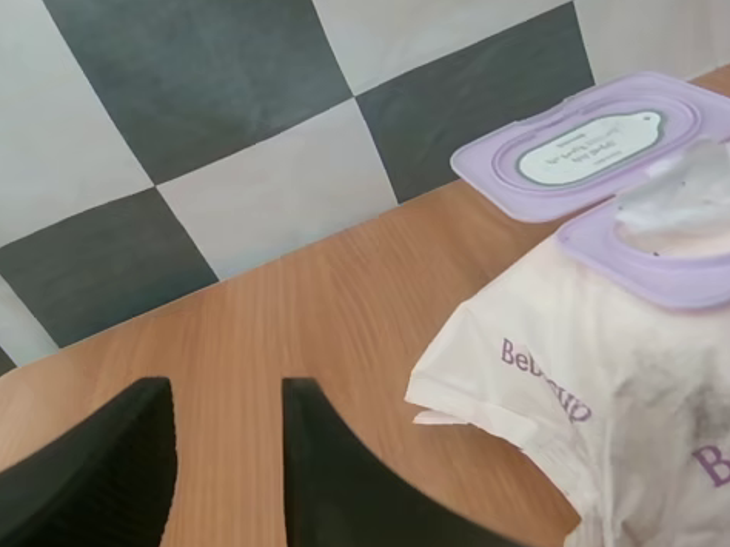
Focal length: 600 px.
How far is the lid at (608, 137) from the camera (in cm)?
26.4
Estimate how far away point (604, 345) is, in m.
0.19
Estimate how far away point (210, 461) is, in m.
0.32
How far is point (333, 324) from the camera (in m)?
0.37
